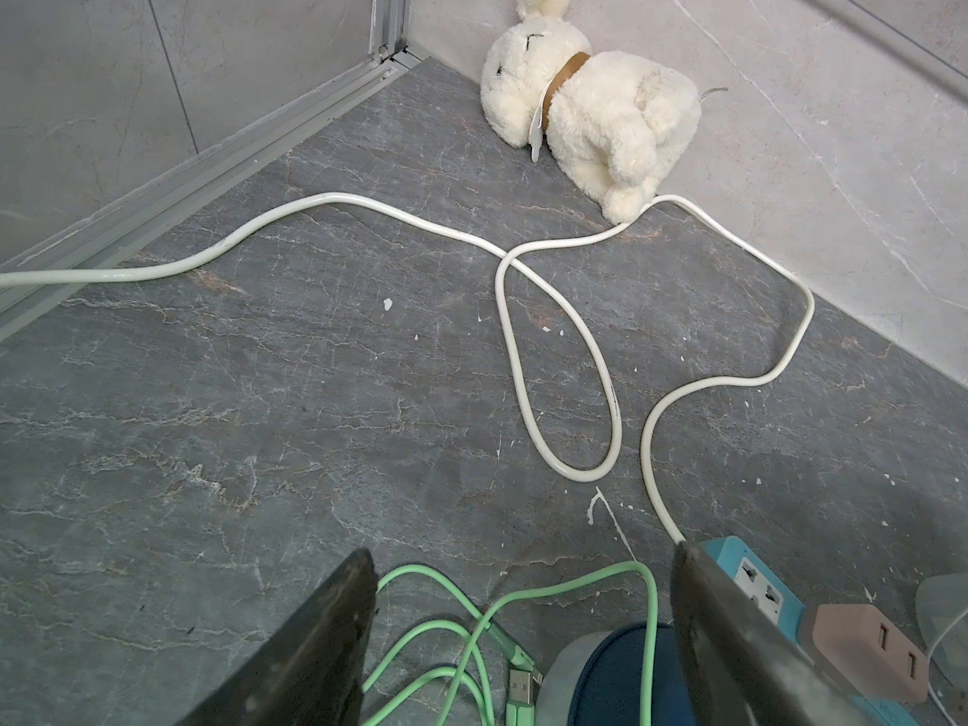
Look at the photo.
fingertips to the blue power strip seen at (730, 550) along approach axis: 0.122 metres
the blue power strip seen at (730, 550) L/R: Right
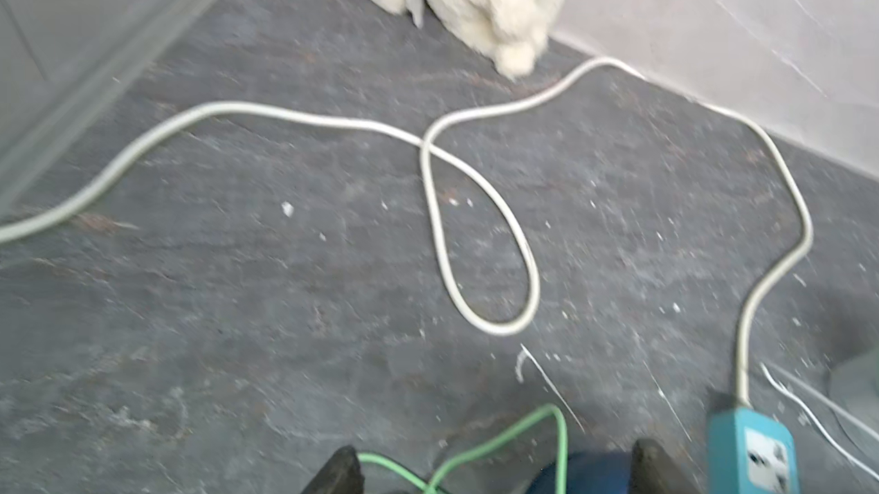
fingertips to the blue power strip along approach axis: 0.162 metres
the blue power strip L/R: Right
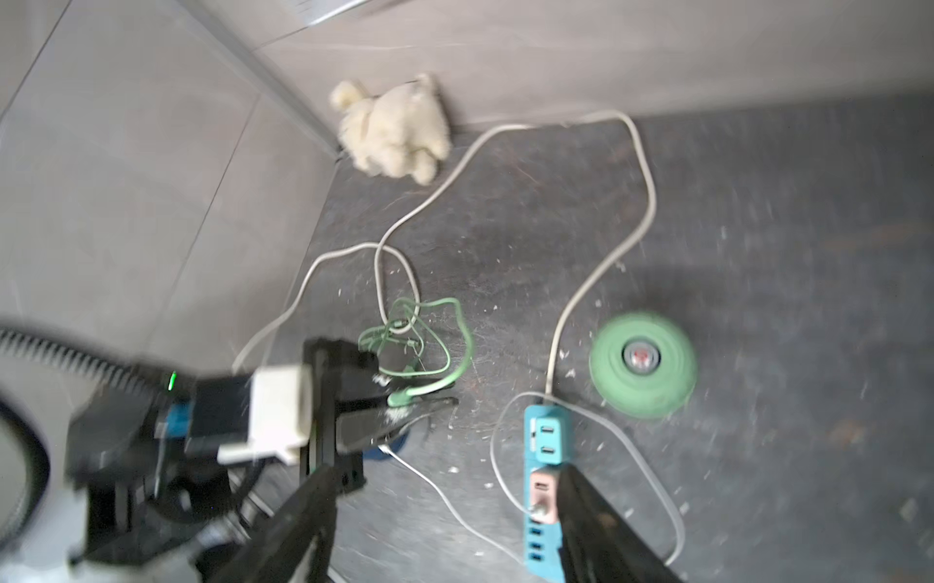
fingertips to the blue power strip along approach axis: 0.188 metres
the blue power strip L/R: Right
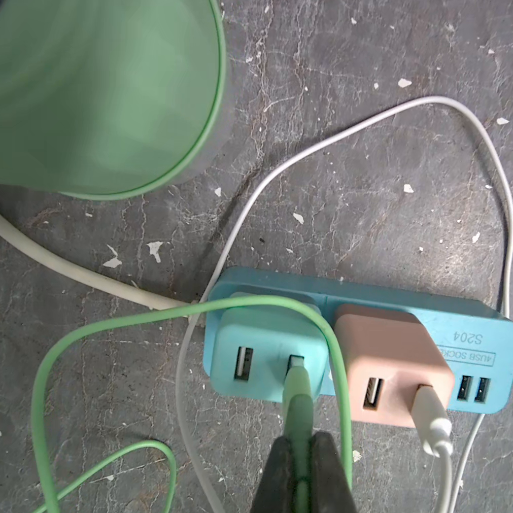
fingertips to the green grinder along approach axis: 0.019 metres
the green grinder L/R: Left
